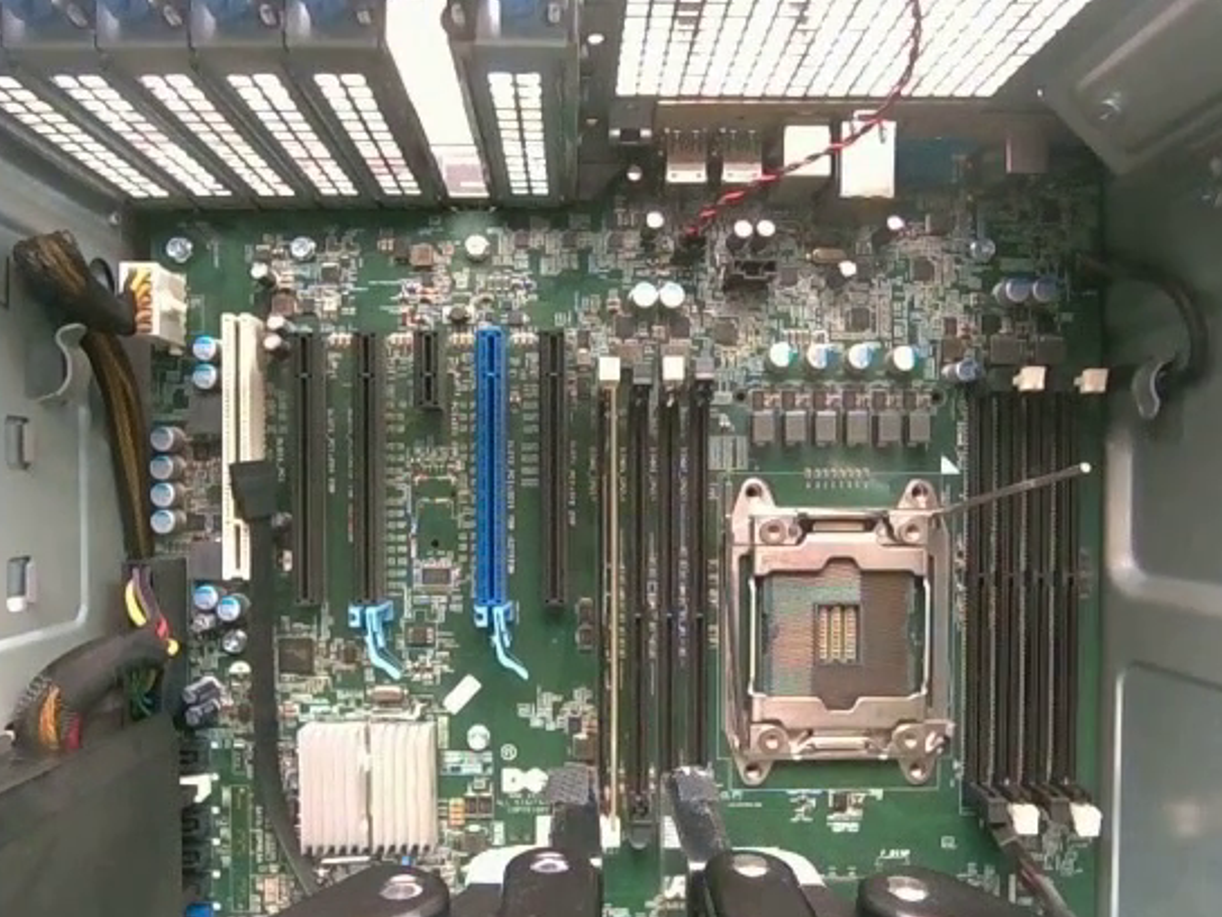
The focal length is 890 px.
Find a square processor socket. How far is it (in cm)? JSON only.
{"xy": [839, 592], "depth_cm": 29.5}
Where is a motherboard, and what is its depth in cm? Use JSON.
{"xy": [623, 473], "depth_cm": 29.5}
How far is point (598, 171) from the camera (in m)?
0.292
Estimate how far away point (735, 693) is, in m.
0.292
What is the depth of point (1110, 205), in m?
0.293
